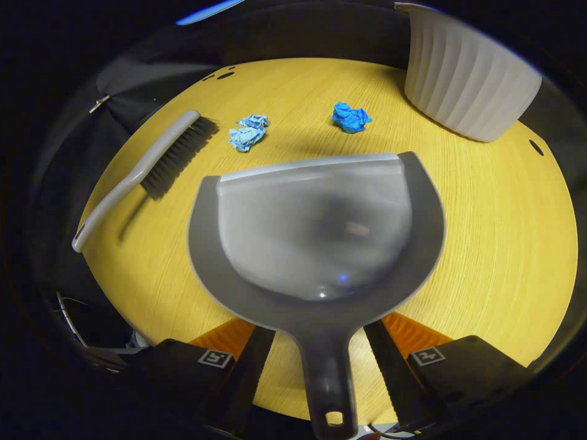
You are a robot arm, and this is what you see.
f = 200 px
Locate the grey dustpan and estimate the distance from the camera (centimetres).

(315, 232), 16 centimeters

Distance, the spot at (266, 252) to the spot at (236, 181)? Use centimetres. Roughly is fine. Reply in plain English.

Straight-line distance, the spot at (266, 252) to the spot at (236, 181): 9 centimeters.

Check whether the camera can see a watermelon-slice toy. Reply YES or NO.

NO

